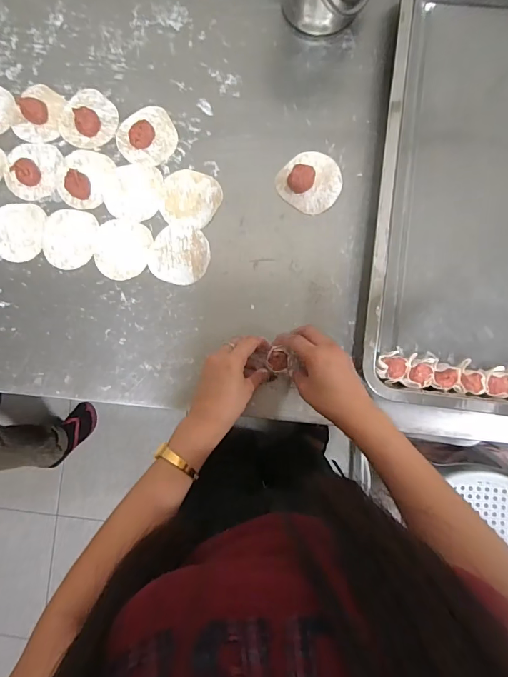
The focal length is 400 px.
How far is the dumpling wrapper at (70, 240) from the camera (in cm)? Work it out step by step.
Opposite edges: (69, 208), (69, 271)
Real size ≈ 8.6 cm
Size in the image = 271 - 208 = 63 px
Distance = focal length × real size / size in the image = 400 × 8.6 / 63 = 54.6 cm
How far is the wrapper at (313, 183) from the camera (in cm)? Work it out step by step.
Opposite edges: (275, 183), (342, 183)
Real size ≈ 9.0 cm
Size in the image = 342 - 275 = 67 px
Distance = focal length × real size / size in the image = 400 × 9.0 / 67 = 53.7 cm
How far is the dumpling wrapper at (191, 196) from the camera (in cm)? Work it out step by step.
Opposite edges: (161, 199), (222, 199)
Real size ≈ 8.3 cm
Size in the image = 222 - 161 = 61 px
Distance = focal length × real size / size in the image = 400 × 8.3 / 61 = 54.4 cm
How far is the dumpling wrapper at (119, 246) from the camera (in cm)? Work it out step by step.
Opposite edges: (124, 219), (124, 281)
Real size ≈ 8.5 cm
Size in the image = 281 - 219 = 62 px
Distance = focal length × real size / size in the image = 400 × 8.5 / 62 = 54.8 cm
